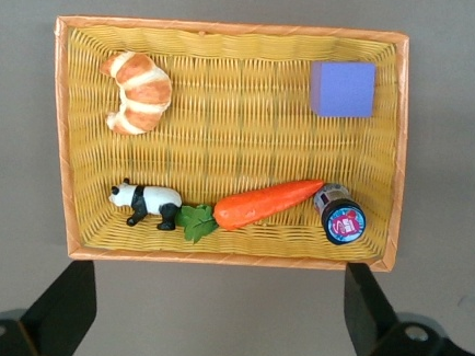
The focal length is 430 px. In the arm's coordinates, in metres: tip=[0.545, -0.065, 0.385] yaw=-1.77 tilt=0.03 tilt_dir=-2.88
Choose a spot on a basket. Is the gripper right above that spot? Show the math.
Basket: pixel (239, 128)
Spot straight below the gripper: (234, 142)
Error right in the image ≈ 0.006 m
Error up in the image ≈ 0.016 m
Image right, in the arm's axes = (cos(yaw), sin(yaw)) = (cos(-1.77), sin(-1.77)) = (-0.198, -0.980)
Image up, in the arm's axes = (-sin(yaw), cos(yaw)) = (0.980, -0.198)
Move = error right × image right + error up × image up = 0.006 × (-0.198, -0.980) + 0.016 × (0.980, -0.198) = (0.014, -0.009) m
Goal = tip + move = (0.545, -0.065) + (0.014, -0.009) = (0.559, -0.074) m
Length of the move = √(0.014² + (-0.009)²) = 0.017 m
Lined up (within 0.02 m)? 0.017 < 0.02, so yes
